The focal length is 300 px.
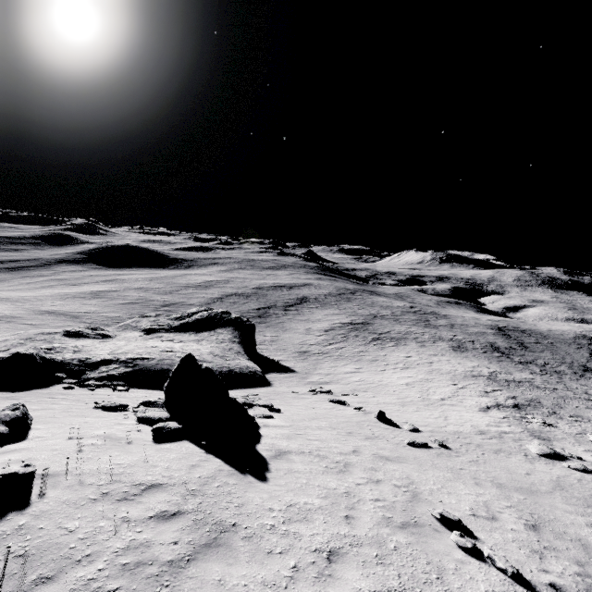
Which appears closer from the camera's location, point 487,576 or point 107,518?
point 107,518

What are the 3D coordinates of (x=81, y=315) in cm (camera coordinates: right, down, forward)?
(-3457, 321, 4778)

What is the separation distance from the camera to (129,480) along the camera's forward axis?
266 inches

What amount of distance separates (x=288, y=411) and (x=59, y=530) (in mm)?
12530

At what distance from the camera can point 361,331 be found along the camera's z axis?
53000 mm

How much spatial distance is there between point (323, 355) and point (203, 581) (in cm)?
3611

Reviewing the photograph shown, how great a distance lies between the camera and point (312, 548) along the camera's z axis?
18.6ft

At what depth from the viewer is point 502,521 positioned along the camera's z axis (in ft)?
26.3

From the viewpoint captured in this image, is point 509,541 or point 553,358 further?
point 553,358

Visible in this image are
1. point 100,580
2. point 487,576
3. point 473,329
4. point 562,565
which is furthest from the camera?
point 473,329

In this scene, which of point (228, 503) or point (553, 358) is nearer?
point (228, 503)

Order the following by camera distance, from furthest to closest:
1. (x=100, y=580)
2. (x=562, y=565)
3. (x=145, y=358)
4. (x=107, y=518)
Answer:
(x=145, y=358), (x=562, y=565), (x=107, y=518), (x=100, y=580)

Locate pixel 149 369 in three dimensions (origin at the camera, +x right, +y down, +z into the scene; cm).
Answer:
(-1089, 546, 2198)

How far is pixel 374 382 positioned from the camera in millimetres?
28156

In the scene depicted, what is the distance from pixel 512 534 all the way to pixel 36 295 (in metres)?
82.5

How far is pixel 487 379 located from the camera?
101 ft

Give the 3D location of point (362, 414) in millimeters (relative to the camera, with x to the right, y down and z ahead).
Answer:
(3945, 7090, 17656)

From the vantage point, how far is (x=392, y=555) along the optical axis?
5930mm

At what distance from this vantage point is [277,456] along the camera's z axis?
9.40 meters

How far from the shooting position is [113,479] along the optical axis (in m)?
6.70

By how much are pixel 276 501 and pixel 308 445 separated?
414 cm

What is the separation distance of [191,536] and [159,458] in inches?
125

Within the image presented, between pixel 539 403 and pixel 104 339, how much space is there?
42.9 meters
